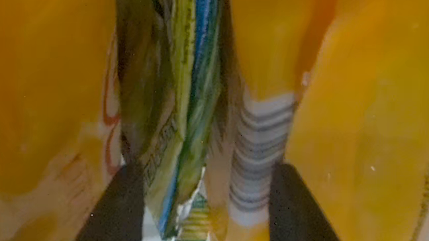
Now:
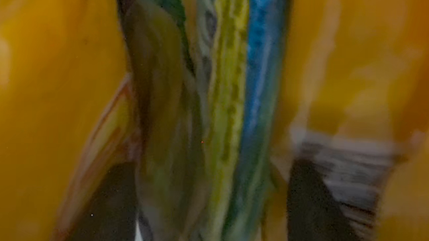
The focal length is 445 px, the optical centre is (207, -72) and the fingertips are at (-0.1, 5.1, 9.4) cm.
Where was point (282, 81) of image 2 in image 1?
[221, 6]
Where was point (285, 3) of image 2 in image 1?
out of view
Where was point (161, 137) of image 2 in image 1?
[135, 68]
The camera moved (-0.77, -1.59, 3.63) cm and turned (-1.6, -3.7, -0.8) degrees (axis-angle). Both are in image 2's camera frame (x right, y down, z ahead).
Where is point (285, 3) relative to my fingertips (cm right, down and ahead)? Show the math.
Same point in image 1: out of view, so can't triangulate
Depth ≈ 7.9 cm
Right of the camera = (x - centre x) × depth / focal length = (285 - 207) × 7.9 / 445 = 1.4 cm
Down from the camera = (y - centre y) × depth / focal length = (3 - (-72)) × 7.9 / 445 = 1.3 cm
Offset = (right, down, depth) - fingertips = (1.4, 1.3, 7.9) - (-0.1, 5.1, 9.4) = (1.5, -3.8, -1.5) cm
Is that point where the fingertips would close? no
